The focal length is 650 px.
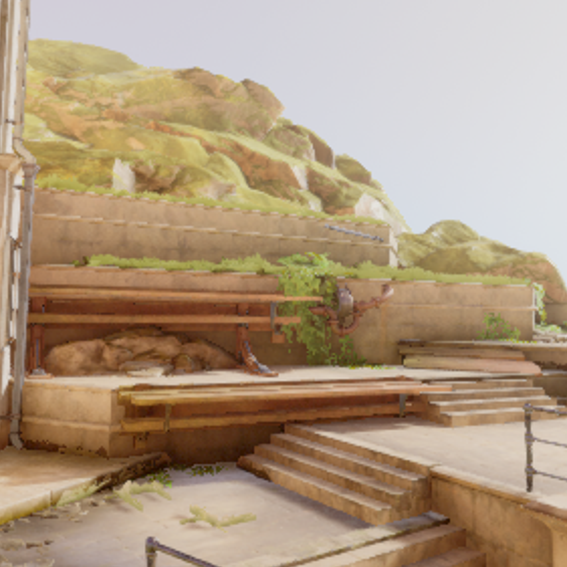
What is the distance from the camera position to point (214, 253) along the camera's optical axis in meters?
14.8

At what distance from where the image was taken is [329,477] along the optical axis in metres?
9.09

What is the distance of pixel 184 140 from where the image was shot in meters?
23.0

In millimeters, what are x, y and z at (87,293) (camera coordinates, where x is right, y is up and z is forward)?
(-3514, -151, 11449)

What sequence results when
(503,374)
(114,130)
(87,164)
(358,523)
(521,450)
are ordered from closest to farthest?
1. (358,523)
2. (521,450)
3. (503,374)
4. (87,164)
5. (114,130)

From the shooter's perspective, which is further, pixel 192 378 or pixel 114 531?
pixel 192 378

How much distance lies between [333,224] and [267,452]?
7.76 meters

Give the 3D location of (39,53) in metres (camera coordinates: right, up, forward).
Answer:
(-11.19, 10.56, 28.64)

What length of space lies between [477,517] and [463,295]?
27.8ft

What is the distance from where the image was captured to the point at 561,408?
12749mm

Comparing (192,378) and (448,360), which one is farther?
(448,360)

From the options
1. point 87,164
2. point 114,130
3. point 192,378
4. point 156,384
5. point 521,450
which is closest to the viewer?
point 521,450

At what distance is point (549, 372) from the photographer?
14278mm

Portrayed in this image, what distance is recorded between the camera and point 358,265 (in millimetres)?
16829

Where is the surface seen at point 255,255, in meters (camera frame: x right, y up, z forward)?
(-0.70, 0.71, 15.34)

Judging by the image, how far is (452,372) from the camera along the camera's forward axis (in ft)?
45.6

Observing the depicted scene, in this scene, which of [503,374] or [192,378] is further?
[503,374]

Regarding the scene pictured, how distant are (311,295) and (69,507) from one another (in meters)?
7.28

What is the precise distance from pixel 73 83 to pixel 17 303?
1756 centimetres

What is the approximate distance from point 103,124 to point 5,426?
1574 cm

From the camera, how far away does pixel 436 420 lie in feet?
38.7

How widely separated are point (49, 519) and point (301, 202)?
17429 millimetres

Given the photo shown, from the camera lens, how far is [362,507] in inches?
322
